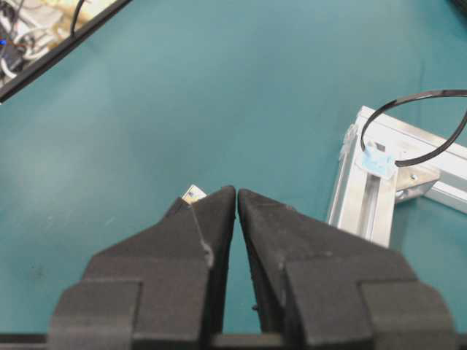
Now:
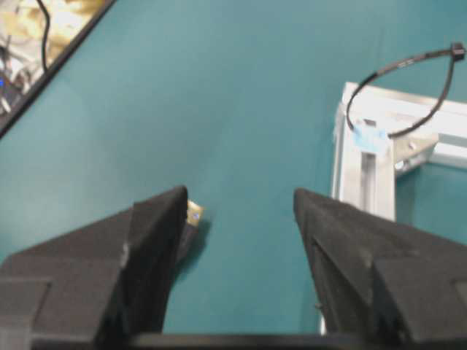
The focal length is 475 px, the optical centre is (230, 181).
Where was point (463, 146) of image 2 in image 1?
[461, 188]
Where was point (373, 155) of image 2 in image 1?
[378, 178]
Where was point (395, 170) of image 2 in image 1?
[395, 196]
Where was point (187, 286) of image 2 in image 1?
hidden
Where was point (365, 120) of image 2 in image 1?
[376, 144]
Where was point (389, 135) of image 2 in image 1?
[396, 161]
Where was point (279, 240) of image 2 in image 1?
hidden
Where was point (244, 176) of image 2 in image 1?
[251, 175]
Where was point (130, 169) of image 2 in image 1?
[143, 145]
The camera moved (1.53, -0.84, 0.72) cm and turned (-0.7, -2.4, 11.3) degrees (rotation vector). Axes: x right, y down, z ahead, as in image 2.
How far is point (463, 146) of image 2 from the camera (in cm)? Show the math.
Match in image 1: (461, 188)
Lens distortion: small
Without the rotation = (461, 188) rotated by (0.7, 2.4, -11.3) degrees = (482, 134)
Disparity in x = 482 - 463 = 19 px
Pixels from centre = 482 - 230 = 252 px
Depth = (focal length * move right - pixels from centre * move ahead) / disparity = (475 * 1.53 - 252 * 0.72) / 19 = (726.75 - 181.44) / 19 = 545.31 / 19 = 28.7 cm
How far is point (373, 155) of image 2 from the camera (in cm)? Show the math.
Match in image 1: (378, 178)
Lens distortion: small
Without the rotation = (378, 178) rotated by (0.7, 2.4, -11.3) degrees = (396, 141)
Disparity in x = 396 - 373 = 23 px
Pixels from centre = 396 - 230 = 166 px
Depth = (focal length * move right - pixels from centre * move ahead) / disparity = (475 * 1.53 - 166 * 0.72) / 23 = (726.75 - 119.52) / 23 = 607.23 / 23 = 26.4 cm
